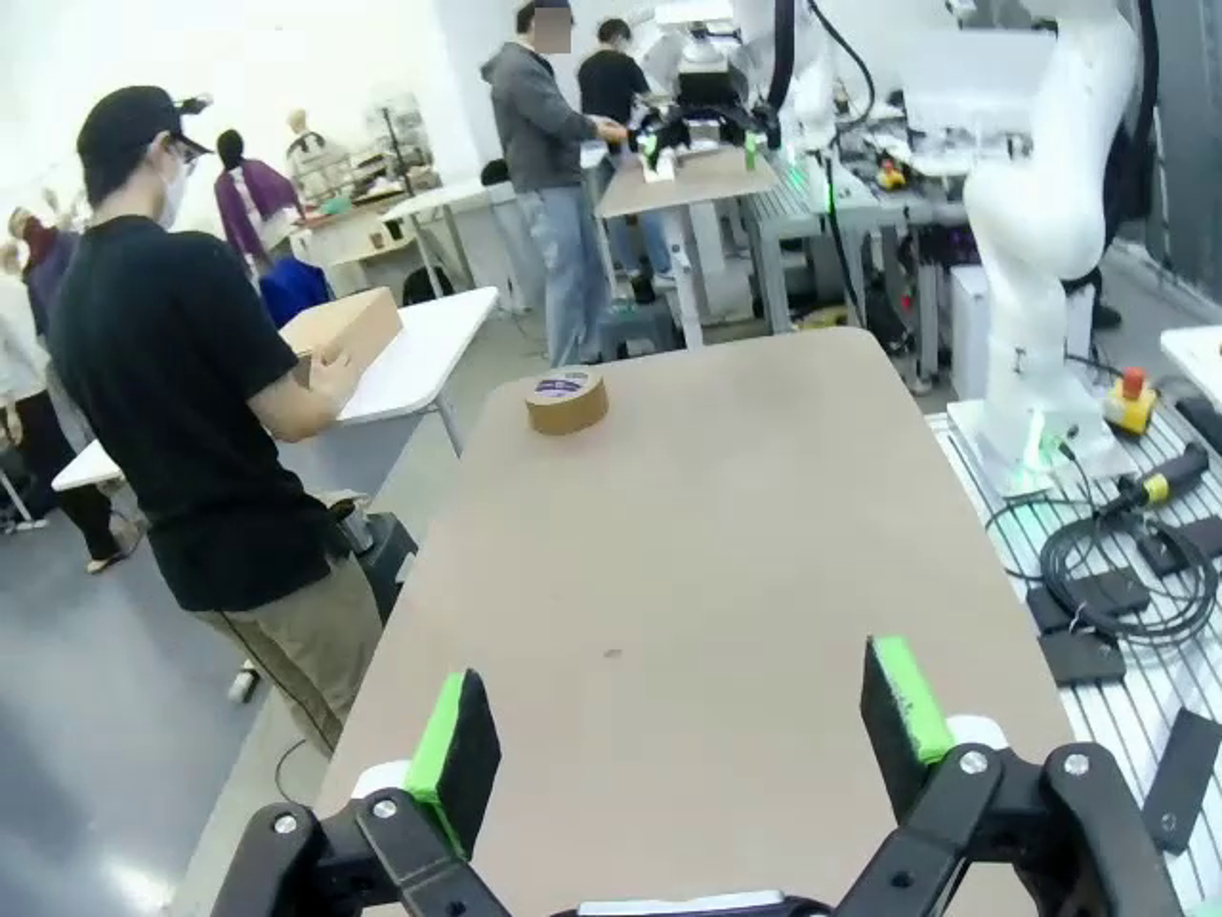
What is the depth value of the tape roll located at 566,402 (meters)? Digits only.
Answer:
0.893
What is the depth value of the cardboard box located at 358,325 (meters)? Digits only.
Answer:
1.346
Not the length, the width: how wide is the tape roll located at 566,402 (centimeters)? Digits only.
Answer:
10.4
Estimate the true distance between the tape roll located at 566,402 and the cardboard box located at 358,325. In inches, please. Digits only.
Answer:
26.7
